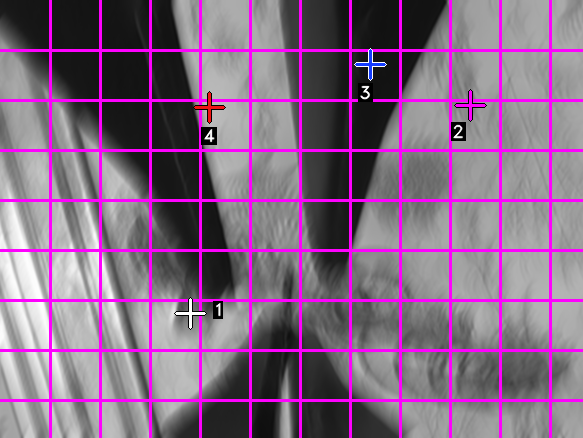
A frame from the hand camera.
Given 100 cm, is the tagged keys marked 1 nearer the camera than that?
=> yes
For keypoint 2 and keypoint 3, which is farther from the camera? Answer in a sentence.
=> Of keypoint 2 and keypoint 3, the one sitting further away is keypoint 2.
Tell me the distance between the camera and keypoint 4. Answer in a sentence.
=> The distance between the camera and keypoint 4 comes out to 44.0 cm.
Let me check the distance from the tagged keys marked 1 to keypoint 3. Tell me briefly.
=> Straight-line distance, the tagged keys marked 1 to keypoint 3: 37.4 cm.
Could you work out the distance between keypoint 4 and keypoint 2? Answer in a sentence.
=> A string stretched from keypoint 4 to keypoint 2 would measure 17.7 cm.
